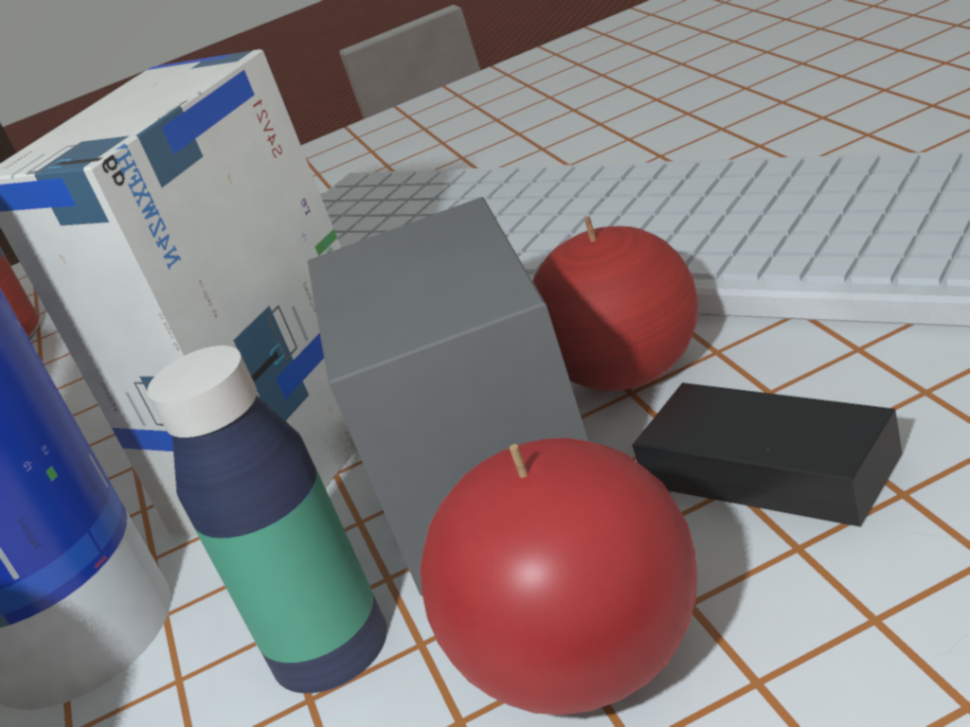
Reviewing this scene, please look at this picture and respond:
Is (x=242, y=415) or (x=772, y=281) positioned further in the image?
(x=772, y=281)

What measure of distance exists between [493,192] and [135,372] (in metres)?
0.28

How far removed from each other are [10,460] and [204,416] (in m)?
0.09

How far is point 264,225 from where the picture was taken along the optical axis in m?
0.48

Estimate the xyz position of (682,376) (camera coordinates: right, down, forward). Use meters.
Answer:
(0.082, 0.005, 0.505)

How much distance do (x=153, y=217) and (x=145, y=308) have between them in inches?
1.29

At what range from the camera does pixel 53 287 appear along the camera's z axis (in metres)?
0.45

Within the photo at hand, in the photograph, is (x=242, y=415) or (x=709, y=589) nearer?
(x=242, y=415)

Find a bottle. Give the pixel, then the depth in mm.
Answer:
[267,523], 375 mm

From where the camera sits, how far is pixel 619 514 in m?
0.34

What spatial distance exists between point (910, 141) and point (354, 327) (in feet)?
1.15

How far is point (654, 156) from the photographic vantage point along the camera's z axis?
70.5cm

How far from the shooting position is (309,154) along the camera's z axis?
892 millimetres

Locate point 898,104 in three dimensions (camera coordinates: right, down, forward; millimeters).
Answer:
(226, -142, 666)

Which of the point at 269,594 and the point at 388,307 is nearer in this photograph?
the point at 269,594

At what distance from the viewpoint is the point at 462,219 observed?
468mm

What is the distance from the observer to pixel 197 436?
1.200 feet

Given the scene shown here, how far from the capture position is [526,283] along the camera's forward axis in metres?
0.41
